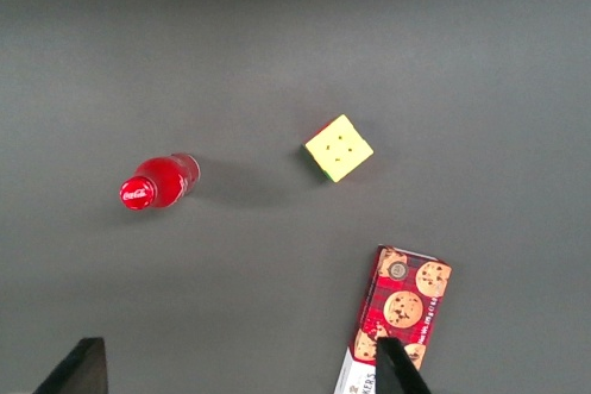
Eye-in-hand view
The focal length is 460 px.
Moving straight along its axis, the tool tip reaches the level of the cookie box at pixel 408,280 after 15.3 in.
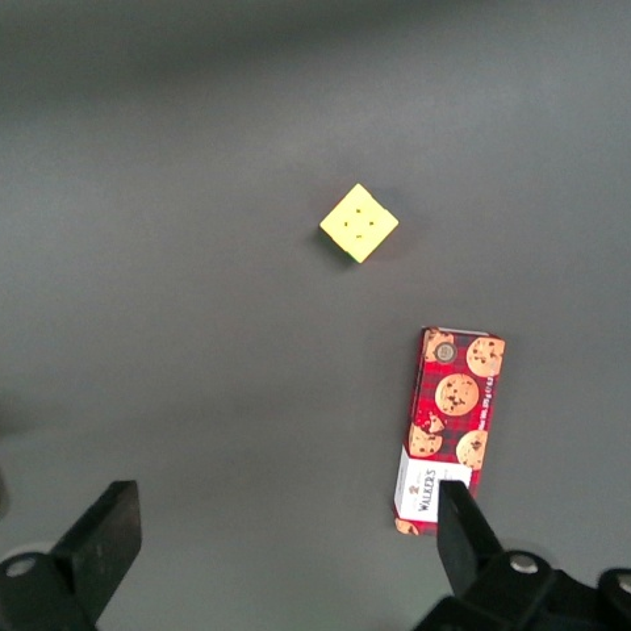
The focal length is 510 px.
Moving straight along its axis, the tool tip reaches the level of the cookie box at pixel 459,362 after 15.2 in.
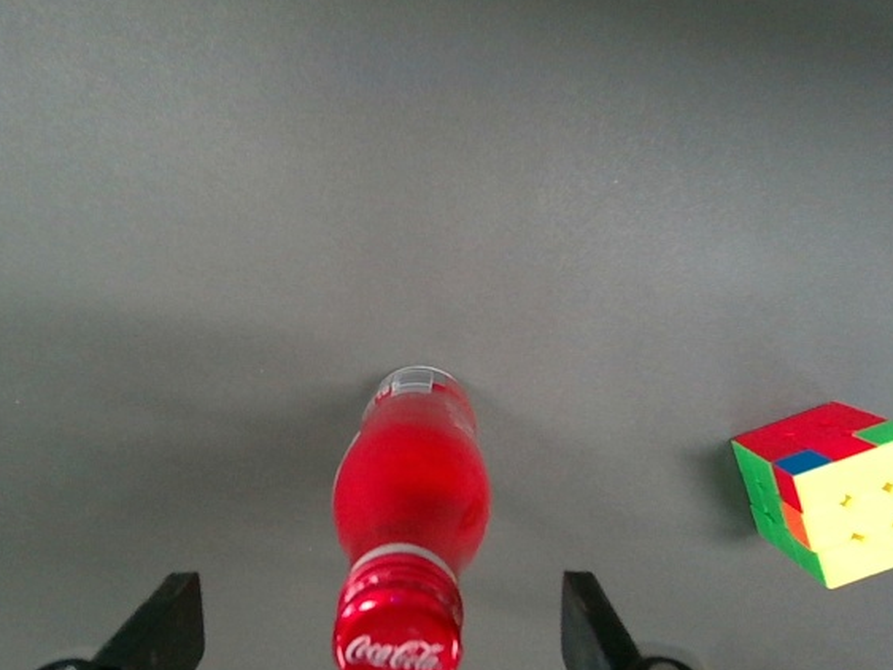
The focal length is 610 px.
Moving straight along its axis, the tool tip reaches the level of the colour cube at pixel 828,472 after 4.2 in.
